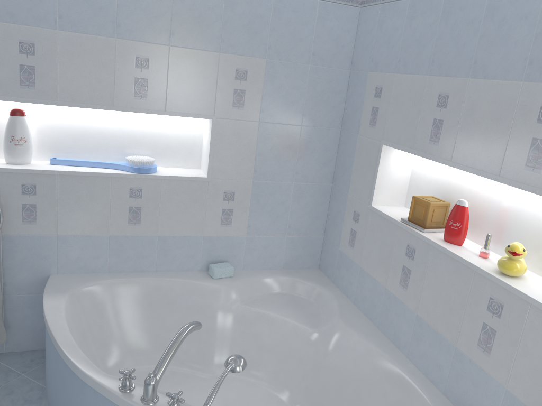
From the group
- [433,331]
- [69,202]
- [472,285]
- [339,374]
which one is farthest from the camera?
[69,202]

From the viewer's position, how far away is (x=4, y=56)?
6.94ft

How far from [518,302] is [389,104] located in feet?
3.67

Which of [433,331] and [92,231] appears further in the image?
[92,231]

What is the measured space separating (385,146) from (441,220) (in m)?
0.47

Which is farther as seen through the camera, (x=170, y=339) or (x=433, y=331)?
(x=170, y=339)

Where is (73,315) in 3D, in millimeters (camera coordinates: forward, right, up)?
(2271, -954, -547)

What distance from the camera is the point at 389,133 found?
89.6 inches

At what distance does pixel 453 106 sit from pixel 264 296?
146 centimetres

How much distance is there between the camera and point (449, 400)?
184 centimetres

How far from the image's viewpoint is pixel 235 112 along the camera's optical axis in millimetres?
2519

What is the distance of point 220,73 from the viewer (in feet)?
7.99

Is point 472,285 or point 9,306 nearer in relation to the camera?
point 472,285

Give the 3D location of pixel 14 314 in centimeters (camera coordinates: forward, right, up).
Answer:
(246, -134, -59)

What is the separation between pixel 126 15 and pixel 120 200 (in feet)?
3.01

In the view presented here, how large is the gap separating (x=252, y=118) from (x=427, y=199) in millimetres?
1021

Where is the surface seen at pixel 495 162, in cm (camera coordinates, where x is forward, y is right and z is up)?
(165, 79, 14)

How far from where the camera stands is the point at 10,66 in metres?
2.13

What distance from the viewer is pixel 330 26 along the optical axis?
255 centimetres

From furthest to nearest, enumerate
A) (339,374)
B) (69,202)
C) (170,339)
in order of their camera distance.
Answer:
(170,339) > (69,202) > (339,374)

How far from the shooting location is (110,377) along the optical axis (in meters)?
1.73

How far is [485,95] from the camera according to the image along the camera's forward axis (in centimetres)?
170

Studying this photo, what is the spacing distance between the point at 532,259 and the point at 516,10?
88cm
